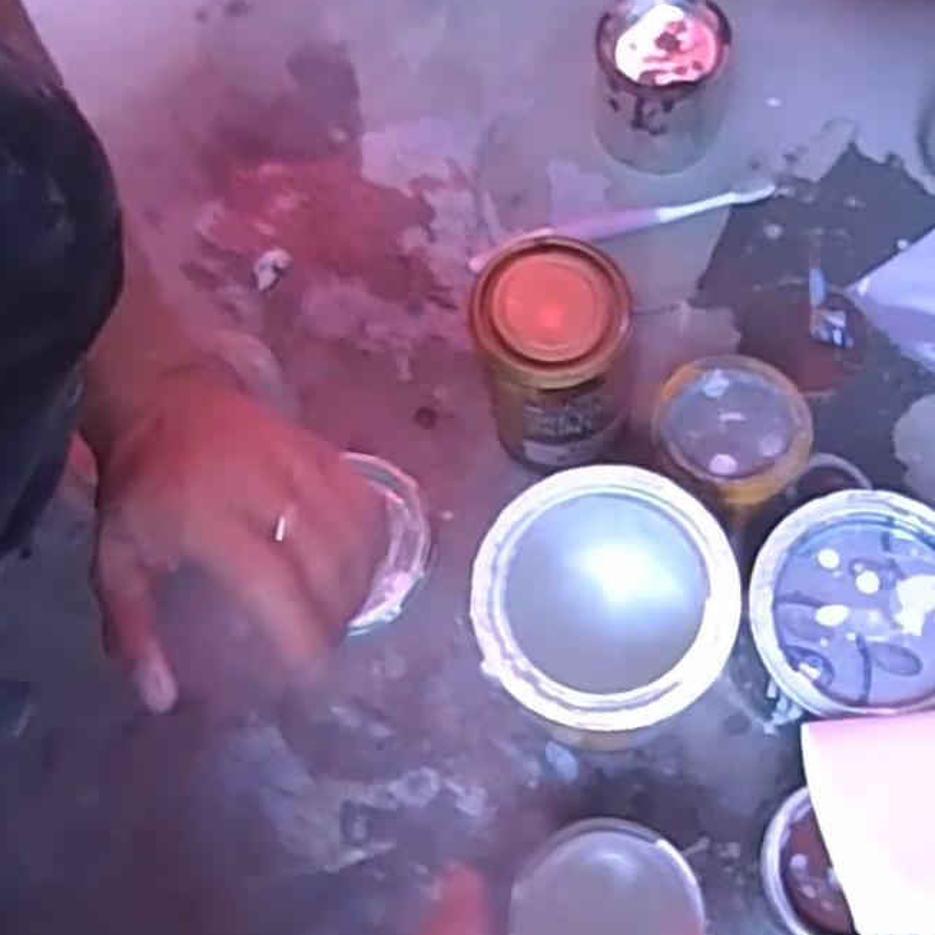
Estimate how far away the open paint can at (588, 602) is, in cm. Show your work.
Edges: (615, 464), (617, 741)
Real size ~ 12.8 cm
Apparent size = sqrt((617 - 615)**2 + (741 - 464)**2) = 277 px
Focal length ~ 1070 px
Depth = focal length * real size / apparent size = 1070 * 12.8 / 277 = 49.4 cm
